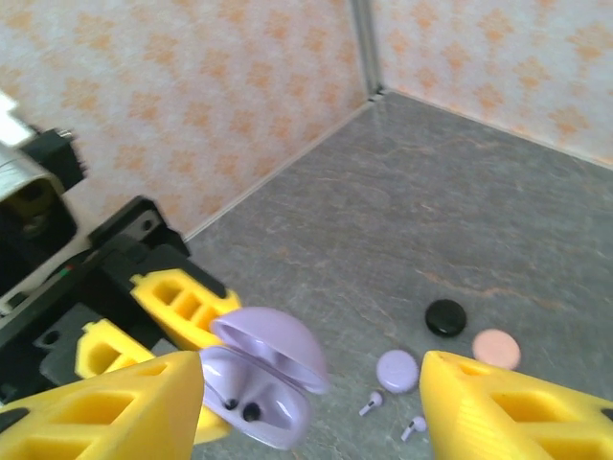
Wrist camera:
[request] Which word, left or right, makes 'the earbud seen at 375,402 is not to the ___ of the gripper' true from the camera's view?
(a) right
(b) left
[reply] (b)
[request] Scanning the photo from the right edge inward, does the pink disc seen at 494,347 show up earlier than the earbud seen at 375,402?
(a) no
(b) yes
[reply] (b)
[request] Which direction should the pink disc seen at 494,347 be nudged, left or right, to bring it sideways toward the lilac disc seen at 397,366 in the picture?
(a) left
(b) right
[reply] (a)
